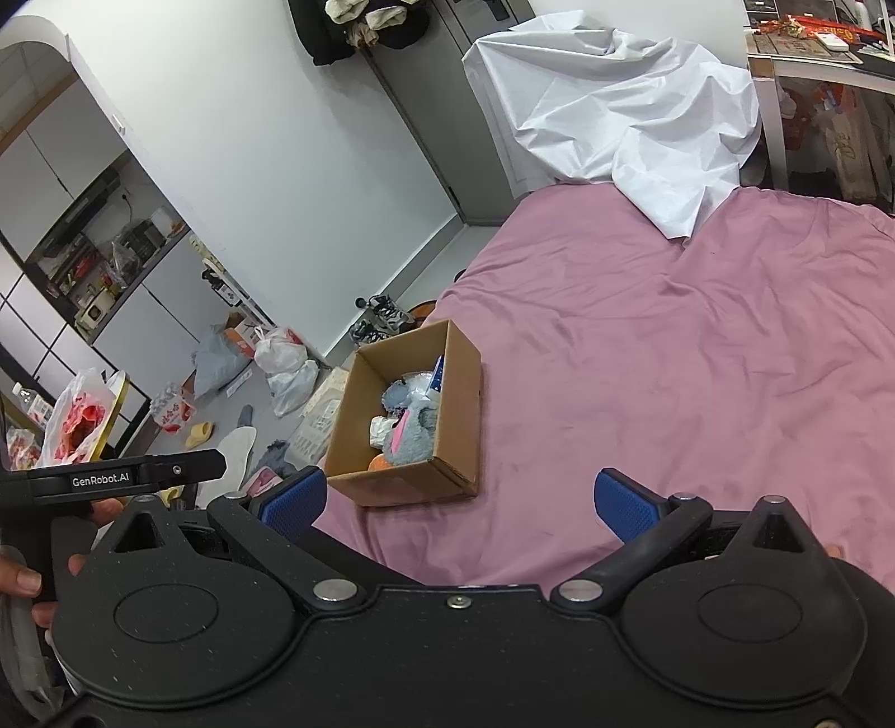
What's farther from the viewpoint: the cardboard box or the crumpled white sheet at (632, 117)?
The crumpled white sheet

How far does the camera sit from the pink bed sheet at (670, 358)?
41.9 centimeters

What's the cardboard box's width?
18.0 centimeters

